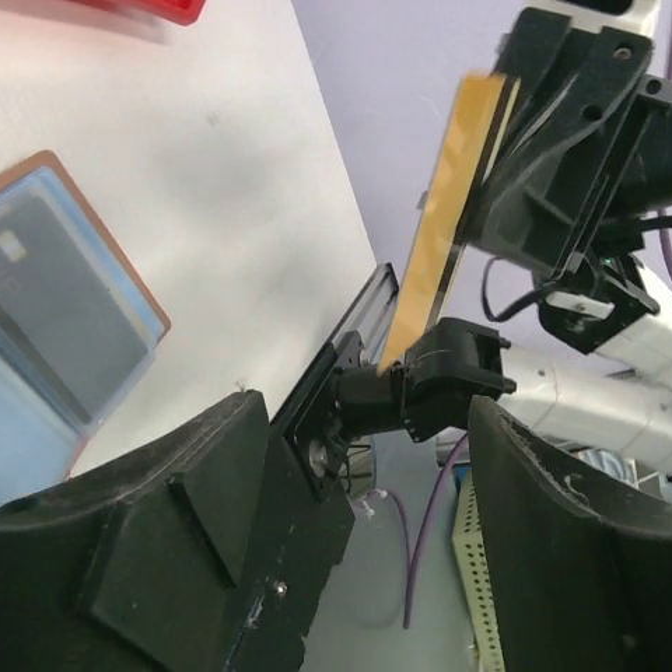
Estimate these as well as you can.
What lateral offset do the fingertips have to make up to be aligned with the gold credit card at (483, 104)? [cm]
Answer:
3.4 cm right, roughly.
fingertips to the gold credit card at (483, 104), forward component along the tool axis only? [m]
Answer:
Around 0.076 m forward.
